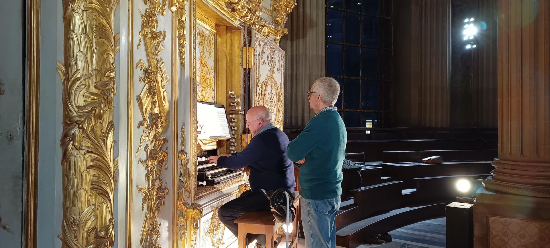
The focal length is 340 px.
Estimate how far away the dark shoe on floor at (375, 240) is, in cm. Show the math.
Edge pixels: (364, 240), (384, 241)
Real span ≈ 25.9 cm
Span in pixels = sqrt((384 - 364)^2 + (241 - 240)^2) = 20 px
Depth = focal length * real span / span in pixels = 340 * 25.9 / 20 = 440.3 cm
